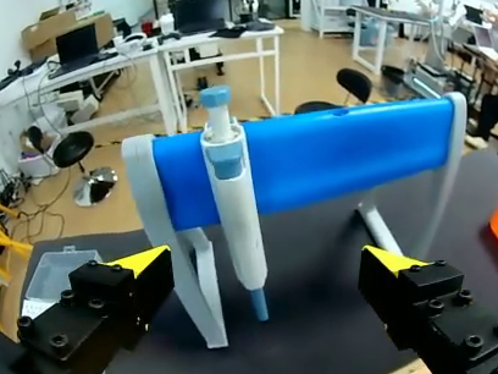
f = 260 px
<question>Give me the width of the pipette at (230, 204), please. Measure in centimetres.</question>
<answer>about 2 centimetres</answer>
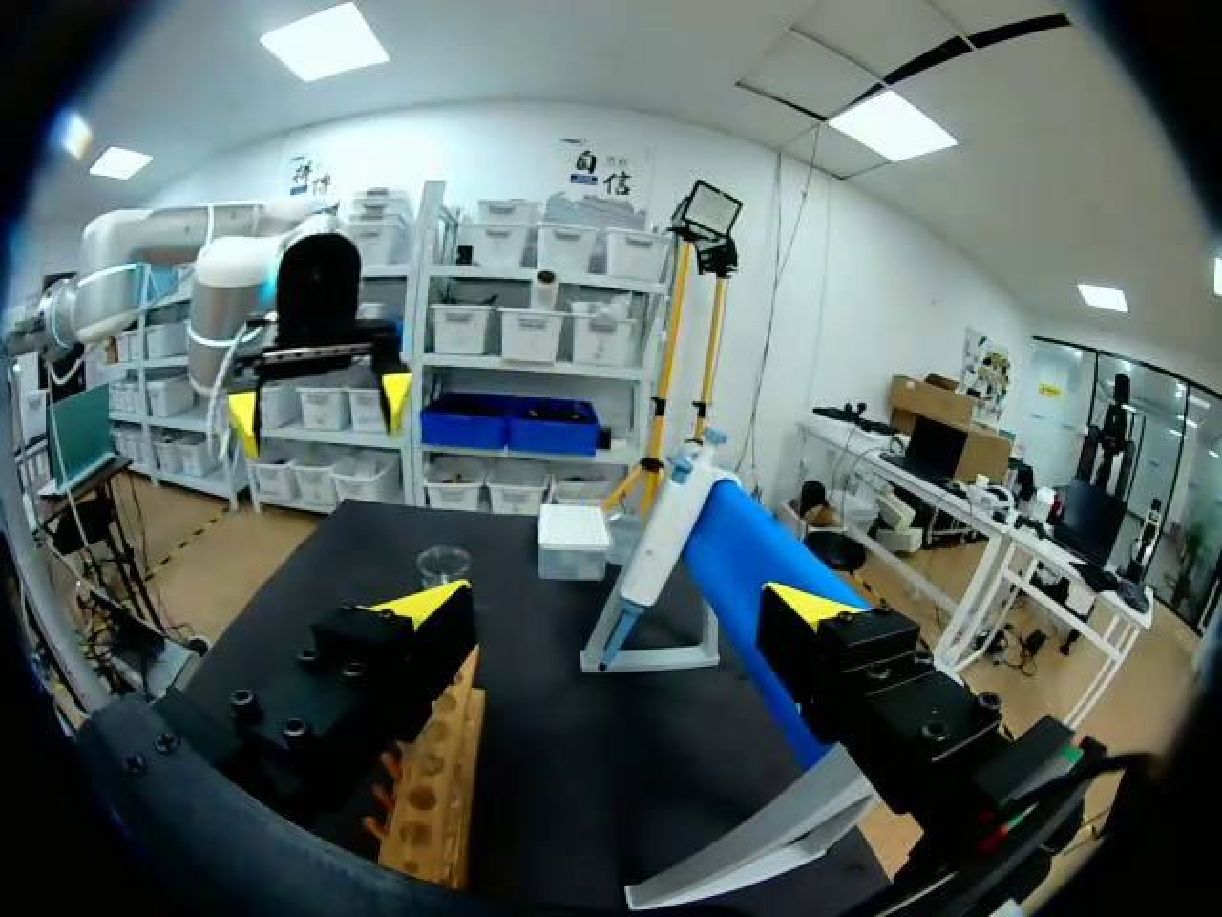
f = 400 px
<question>Give me the width of the white box at (575, 541), please. Measure in centimetres.</question>
<answer>about 11 centimetres</answer>
